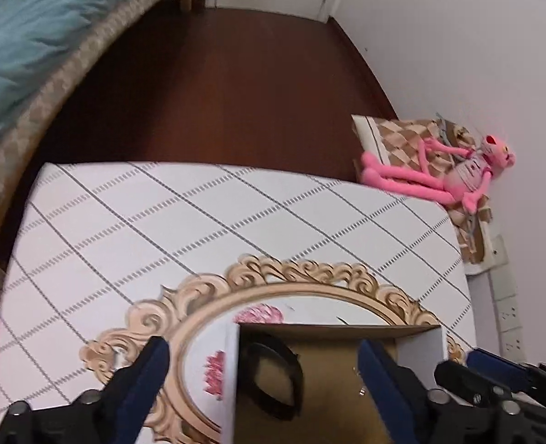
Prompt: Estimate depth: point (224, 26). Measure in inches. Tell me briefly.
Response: The depth of point (224, 26) is 58.2 inches.

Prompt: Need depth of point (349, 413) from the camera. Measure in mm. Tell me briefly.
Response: Point (349, 413) is at a depth of 209 millimetres.

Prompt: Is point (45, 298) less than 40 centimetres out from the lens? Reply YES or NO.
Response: YES

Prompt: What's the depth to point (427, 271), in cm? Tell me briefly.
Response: Looking through the camera, point (427, 271) is about 30.6 centimetres away.

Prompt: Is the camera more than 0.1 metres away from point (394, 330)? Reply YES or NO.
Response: YES

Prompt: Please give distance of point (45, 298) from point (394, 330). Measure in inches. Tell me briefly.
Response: Point (394, 330) lies at a distance from point (45, 298) of about 12.7 inches.

